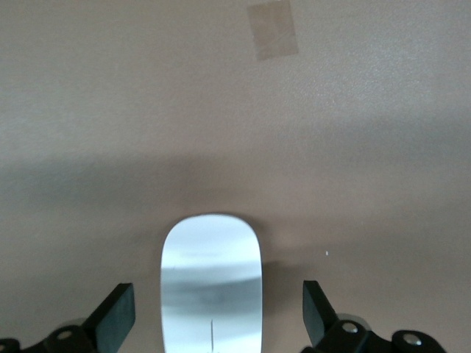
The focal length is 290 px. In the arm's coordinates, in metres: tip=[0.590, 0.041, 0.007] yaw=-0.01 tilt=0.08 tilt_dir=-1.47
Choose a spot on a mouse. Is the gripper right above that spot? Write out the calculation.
Mouse: pixel (211, 284)
Where the gripper would land: (219, 287)
Gap right in the image ≈ -0.004 m
Gap up in the image ≈ 0.004 m
Image right, in the arm's axes = (cos(yaw), sin(yaw)) = (cos(-0.01), sin(-0.01)) = (1.000, -0.010)
Image up, in the arm's axes = (-sin(yaw), cos(yaw)) = (0.010, 1.000)
Move = gap right × image right + gap up × image up = -0.004 × (1.000, -0.010) + 0.004 × (0.010, 1.000) = (-0.004, 0.004) m
Goal = tip + move = (0.590, 0.041) + (-0.004, 0.004) = (0.586, 0.045) m
Length of the move = √((-0.004)² + 0.004²) = 0.006 m
Lined up (within 0.02 m)? 0.006 < 0.02, so yes
